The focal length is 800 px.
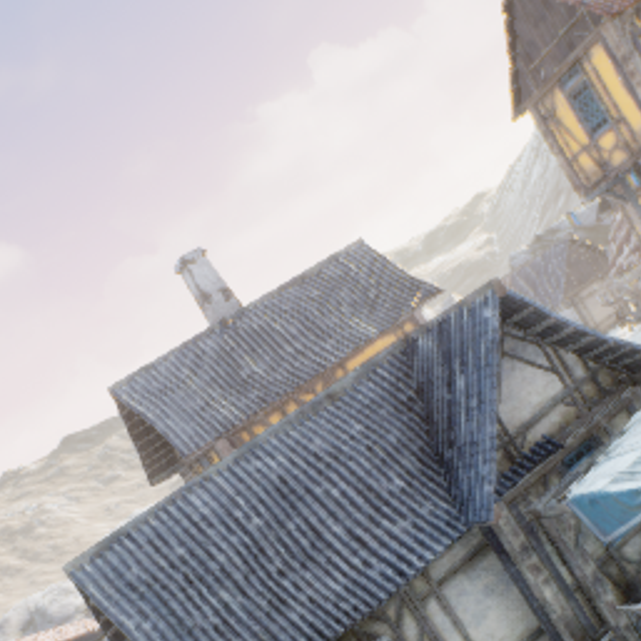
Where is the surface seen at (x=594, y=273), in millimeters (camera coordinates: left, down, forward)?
(-16244, -2191, 49596)

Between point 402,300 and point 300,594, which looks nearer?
point 300,594

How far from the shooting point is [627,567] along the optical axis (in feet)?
43.9

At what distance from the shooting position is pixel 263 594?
11.8m

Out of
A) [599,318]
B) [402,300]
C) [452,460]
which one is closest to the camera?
[452,460]

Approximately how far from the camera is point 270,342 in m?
25.0

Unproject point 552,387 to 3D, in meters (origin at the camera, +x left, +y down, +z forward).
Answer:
(-4.10, 1.32, 14.30)

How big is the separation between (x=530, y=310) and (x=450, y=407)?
2054 mm

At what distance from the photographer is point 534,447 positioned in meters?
13.7

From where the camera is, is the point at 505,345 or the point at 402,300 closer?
the point at 505,345

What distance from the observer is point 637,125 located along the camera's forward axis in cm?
2173

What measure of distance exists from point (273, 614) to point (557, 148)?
17516 millimetres

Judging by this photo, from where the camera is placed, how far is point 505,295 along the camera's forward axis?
1355 cm

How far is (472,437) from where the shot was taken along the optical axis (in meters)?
13.0

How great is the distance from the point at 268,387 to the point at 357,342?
10.3ft

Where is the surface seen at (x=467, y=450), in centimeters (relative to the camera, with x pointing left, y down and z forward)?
(-243, 223, 1308)

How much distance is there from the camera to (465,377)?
1359cm

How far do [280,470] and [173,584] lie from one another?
2840mm

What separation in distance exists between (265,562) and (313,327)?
13.5 metres

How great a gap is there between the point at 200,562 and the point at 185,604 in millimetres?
846

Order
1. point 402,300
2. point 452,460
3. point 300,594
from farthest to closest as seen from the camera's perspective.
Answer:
point 402,300 > point 452,460 > point 300,594

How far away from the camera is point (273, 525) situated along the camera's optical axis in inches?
506
